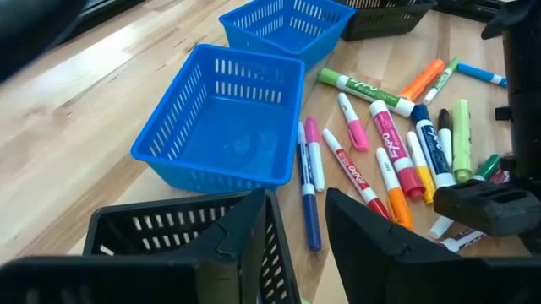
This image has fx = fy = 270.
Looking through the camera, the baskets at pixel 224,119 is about 11.6 inches away.
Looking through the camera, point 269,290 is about 7.0 inches away.
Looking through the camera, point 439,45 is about 17.6 inches away.
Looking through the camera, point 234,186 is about 7.9 inches away.
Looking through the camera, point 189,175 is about 8.0 inches away.
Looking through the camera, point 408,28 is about 17.6 inches away.
